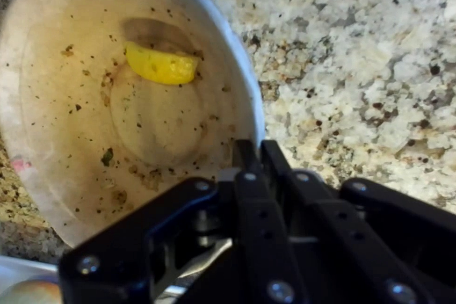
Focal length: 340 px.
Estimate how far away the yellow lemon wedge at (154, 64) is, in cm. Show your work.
Actual span ~ 5.0 cm
Endpoints: (126, 57), (194, 74)
Apparent span = sqrt((194 - 126)**2 + (74 - 57)**2) = 70 px
Distance = focal length * actual span / apparent span = 340 * 5.0 / 70 = 24.3 cm
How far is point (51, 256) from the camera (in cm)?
36.4
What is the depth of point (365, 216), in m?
0.116
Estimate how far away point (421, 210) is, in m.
0.106
